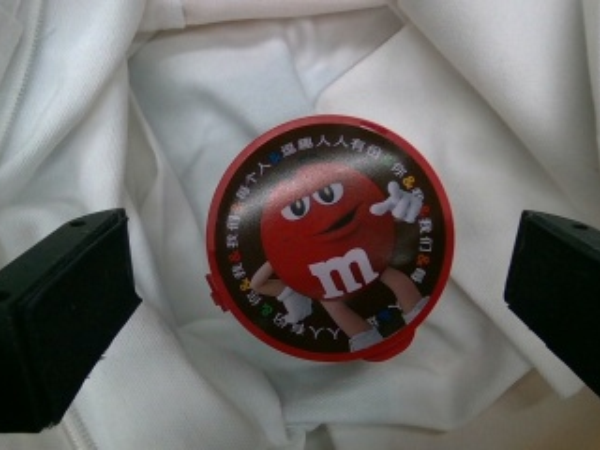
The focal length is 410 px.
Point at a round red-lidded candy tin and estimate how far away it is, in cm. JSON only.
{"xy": [330, 220], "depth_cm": 10.3}
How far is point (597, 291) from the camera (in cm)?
7.3
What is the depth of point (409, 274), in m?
0.102
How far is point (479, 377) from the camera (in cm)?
15.3
